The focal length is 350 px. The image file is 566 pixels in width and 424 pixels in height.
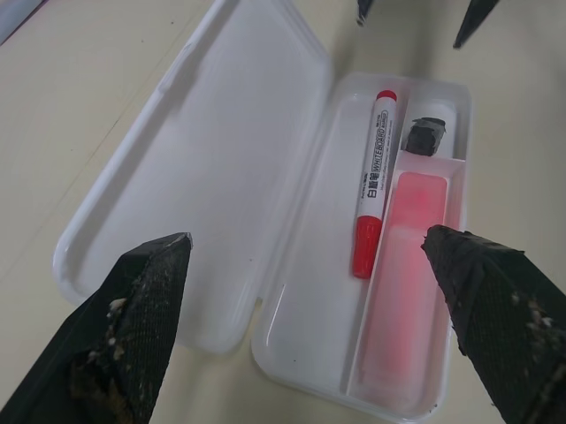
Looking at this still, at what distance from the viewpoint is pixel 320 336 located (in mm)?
172

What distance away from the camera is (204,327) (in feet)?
0.50

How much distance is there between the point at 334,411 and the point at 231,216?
0.334 feet

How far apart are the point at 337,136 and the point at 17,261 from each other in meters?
0.22

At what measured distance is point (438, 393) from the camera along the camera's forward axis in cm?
15.2

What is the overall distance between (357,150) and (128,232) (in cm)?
14.5

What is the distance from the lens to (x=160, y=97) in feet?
0.47

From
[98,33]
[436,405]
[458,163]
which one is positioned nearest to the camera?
[436,405]

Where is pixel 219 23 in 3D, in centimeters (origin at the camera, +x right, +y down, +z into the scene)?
(-3.1, -9.5, 17.1)

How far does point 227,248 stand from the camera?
6.55 inches

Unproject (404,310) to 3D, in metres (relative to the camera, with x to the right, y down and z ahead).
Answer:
(0.058, 0.046, 0.165)

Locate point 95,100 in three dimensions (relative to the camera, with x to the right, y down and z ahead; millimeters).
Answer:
(-157, -96, 290)

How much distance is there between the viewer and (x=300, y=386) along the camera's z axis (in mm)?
162

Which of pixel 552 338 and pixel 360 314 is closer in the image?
pixel 552 338

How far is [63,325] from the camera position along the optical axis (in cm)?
6.2

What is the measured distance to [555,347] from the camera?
57mm

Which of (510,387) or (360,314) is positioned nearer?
(510,387)

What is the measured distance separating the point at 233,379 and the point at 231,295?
43mm

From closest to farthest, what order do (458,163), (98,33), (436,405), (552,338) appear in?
(552,338), (436,405), (458,163), (98,33)

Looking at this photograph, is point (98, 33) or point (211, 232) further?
point (98, 33)

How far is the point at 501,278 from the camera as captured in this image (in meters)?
0.07

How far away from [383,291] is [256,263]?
2.54 inches

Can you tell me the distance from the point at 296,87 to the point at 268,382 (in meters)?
0.17
